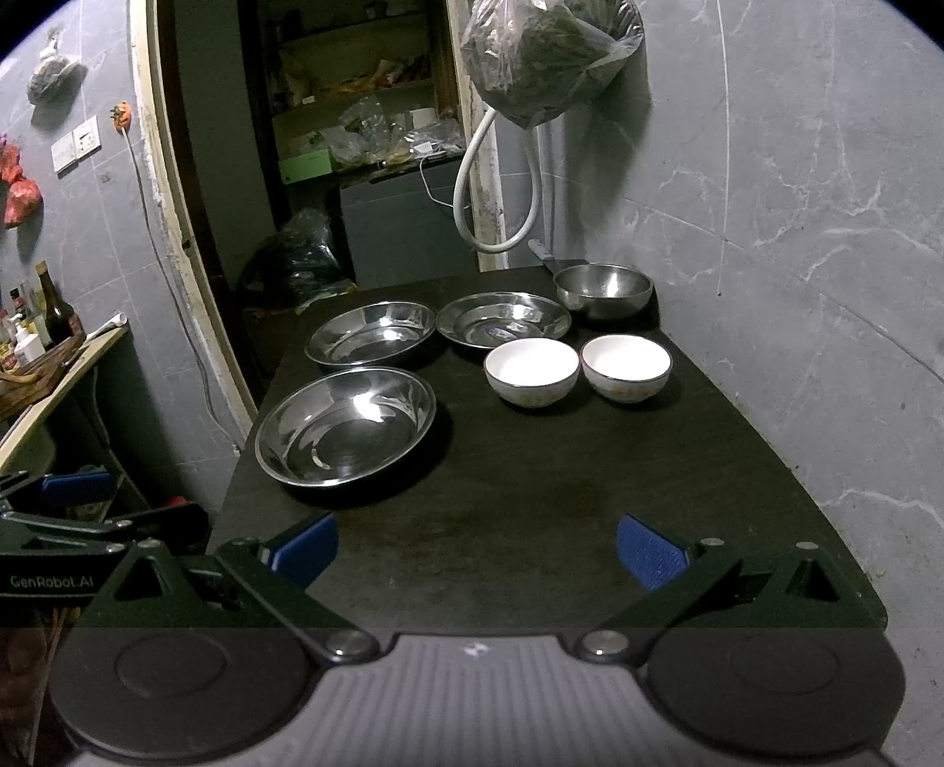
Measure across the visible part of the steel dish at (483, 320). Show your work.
Real size ~ 15.7 cm
Opposite edges: (437, 327), (565, 310)
Apparent size = sqrt((565 - 437)**2 + (327 - 310)**2) = 129 px
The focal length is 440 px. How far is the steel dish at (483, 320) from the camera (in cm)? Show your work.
Depth = focal length * real size / apparent size = 440 * 15.7 / 129 = 53.6 cm
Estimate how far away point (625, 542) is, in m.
0.13
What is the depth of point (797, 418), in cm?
29.1
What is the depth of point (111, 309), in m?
0.82
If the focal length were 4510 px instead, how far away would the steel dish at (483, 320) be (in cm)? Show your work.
Depth = focal length * real size / apparent size = 4510 * 15.7 / 129 = 548.9 cm
